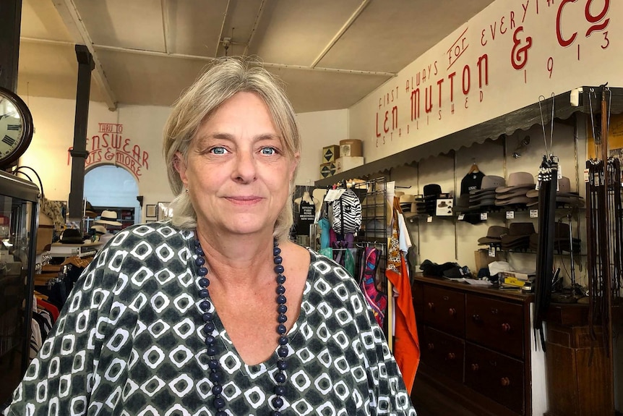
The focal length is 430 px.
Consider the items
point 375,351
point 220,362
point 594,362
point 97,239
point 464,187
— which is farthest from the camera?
point 97,239

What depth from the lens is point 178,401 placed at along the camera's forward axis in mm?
906

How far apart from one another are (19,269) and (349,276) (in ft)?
4.58

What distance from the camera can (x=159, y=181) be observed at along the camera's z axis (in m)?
8.45

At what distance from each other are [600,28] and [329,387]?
351 centimetres

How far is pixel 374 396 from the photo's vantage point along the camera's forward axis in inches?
44.0

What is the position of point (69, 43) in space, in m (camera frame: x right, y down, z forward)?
(-3.10, -2.10, 5.57)

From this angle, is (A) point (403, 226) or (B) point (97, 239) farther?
(B) point (97, 239)

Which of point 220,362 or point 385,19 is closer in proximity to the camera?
point 220,362

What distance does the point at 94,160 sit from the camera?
8.20 m

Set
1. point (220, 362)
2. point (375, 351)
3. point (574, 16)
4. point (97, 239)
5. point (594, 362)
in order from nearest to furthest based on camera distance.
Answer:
point (220, 362) → point (375, 351) → point (594, 362) → point (574, 16) → point (97, 239)

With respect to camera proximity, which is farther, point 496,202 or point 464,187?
point 464,187

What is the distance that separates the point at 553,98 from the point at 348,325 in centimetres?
262

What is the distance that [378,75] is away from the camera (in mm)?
6438

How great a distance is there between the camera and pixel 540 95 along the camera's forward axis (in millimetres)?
3756

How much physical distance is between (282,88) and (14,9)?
1.93 meters

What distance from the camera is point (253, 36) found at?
5312 millimetres

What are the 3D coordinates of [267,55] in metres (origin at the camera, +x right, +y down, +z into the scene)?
(-0.59, -2.05, 5.85)

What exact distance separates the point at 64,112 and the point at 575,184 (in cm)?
825

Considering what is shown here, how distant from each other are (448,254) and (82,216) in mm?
4468

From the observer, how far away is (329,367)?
3.41 ft

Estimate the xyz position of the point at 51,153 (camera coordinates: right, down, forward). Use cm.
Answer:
(-475, -100, 795)

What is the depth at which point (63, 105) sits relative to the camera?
8.05m
